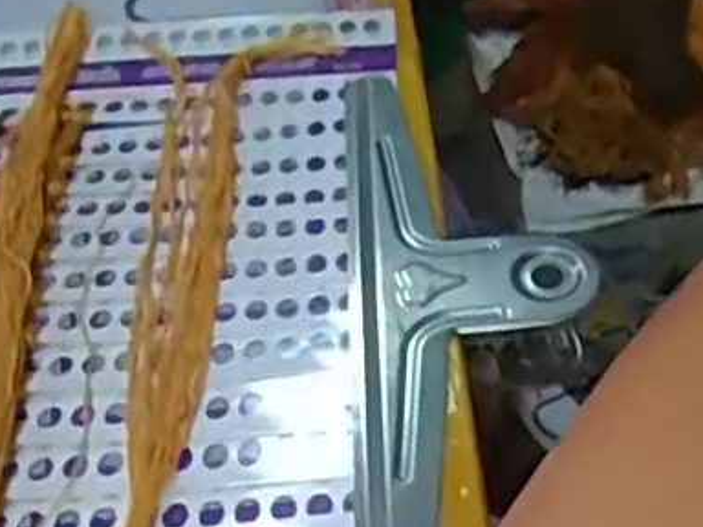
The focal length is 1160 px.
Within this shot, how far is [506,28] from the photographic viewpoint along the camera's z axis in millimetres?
1548

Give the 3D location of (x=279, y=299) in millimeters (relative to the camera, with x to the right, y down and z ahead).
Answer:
(-31, 16, 507)

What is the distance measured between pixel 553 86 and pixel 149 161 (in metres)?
0.965

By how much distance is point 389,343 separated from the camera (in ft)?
1.590

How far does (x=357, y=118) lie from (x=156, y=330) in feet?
0.524

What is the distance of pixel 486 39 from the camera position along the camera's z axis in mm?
1526

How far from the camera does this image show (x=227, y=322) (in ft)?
1.632

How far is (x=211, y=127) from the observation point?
1.937 ft

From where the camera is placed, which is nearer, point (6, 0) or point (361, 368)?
point (361, 368)

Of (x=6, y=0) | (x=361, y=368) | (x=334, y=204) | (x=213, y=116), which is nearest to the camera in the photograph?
(x=361, y=368)

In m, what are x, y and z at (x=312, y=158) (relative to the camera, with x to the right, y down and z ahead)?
(-0.019, -0.051, 0.565)

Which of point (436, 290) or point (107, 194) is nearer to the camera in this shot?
point (436, 290)

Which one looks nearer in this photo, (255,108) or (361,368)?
(361,368)

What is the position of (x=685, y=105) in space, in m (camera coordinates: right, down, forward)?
(0.410, -0.194, 1.398)

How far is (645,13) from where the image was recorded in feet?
5.014

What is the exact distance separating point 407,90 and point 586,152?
838 millimetres

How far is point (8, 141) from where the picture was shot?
589 millimetres

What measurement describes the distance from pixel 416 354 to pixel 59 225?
182mm

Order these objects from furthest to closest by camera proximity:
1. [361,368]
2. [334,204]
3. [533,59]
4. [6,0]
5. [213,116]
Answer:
[533,59], [6,0], [213,116], [334,204], [361,368]

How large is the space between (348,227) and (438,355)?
0.289 ft

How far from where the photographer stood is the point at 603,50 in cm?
148.4

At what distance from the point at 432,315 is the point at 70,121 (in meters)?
0.224

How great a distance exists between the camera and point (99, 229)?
543 millimetres
